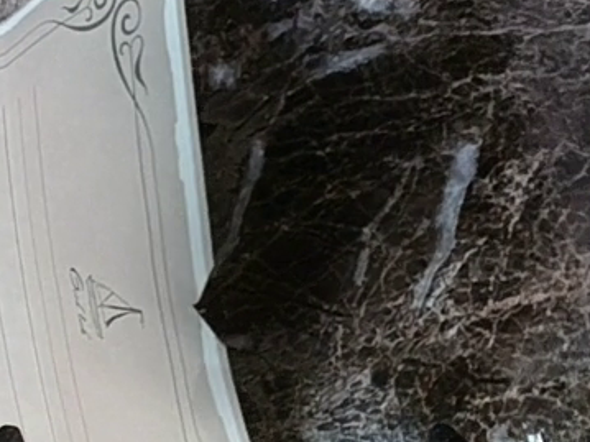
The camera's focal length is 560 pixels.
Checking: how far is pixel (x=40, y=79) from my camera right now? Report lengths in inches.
5.7in
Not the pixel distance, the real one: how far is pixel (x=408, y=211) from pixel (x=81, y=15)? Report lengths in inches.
3.8in
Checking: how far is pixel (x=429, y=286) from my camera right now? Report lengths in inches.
5.4in
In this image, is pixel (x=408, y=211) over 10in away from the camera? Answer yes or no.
No
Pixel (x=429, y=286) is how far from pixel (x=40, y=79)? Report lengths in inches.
4.7in
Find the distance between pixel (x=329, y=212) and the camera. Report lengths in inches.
5.6in
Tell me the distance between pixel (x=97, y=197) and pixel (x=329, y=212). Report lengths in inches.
2.3in
